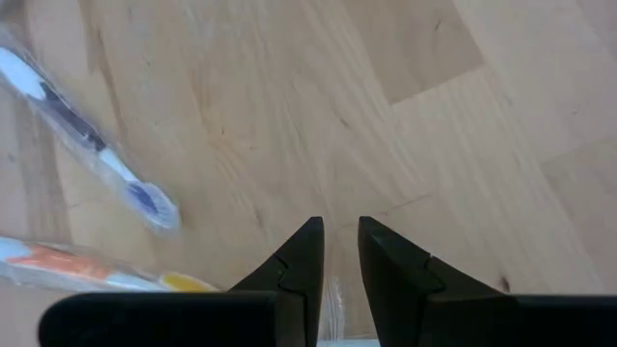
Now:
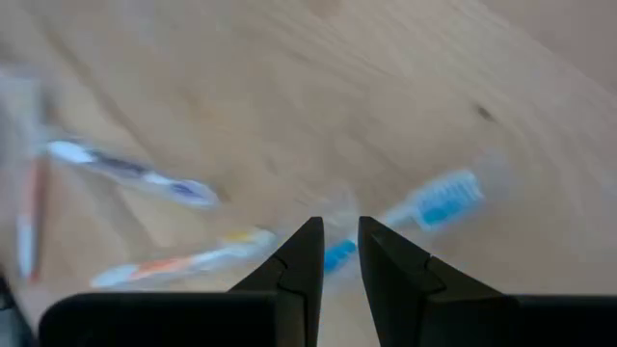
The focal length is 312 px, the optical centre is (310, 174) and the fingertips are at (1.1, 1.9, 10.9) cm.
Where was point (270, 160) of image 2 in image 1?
[258, 205]
